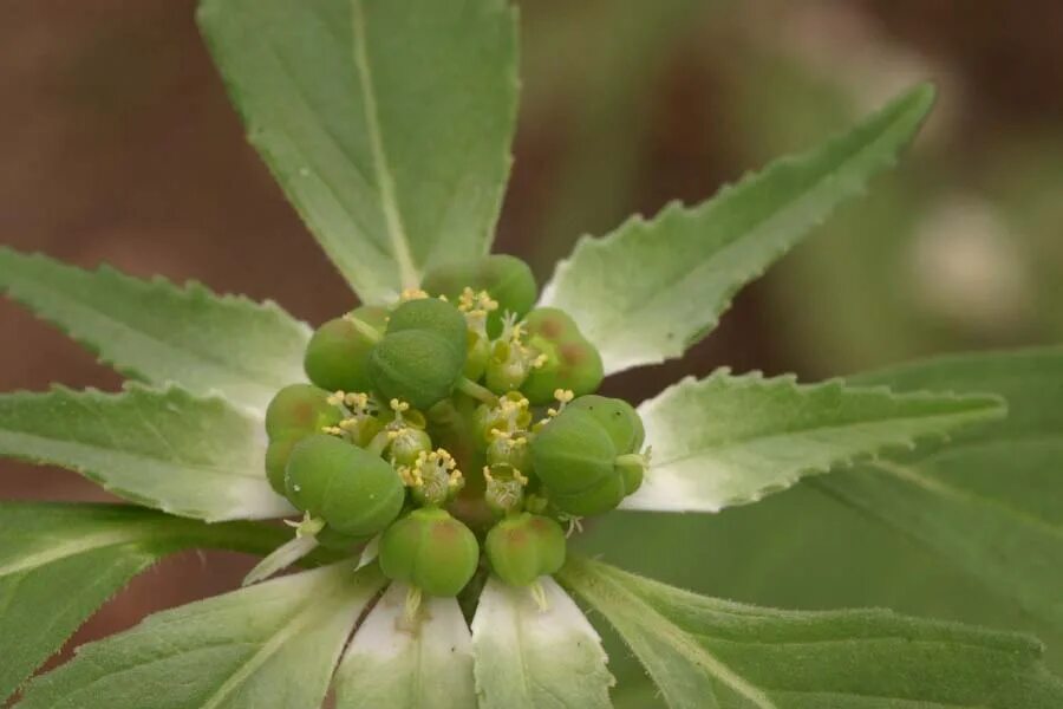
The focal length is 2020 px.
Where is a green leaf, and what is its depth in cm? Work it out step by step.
Pixel: (716, 245)
Opposite edges: (581, 330), (932, 99)
Apparent span = sqrt((932 - 581)**2 + (330 - 99)**2) = 420 px
Physical span ~ 1.5 cm
Depth = focal length * physical span / apparent span = 2020 * 1.5 / 420 = 7.2 cm
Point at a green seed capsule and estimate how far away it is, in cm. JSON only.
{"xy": [490, 280], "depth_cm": 7.2}
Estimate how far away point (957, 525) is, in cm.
7.8
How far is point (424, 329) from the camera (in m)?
0.07
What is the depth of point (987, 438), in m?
0.08
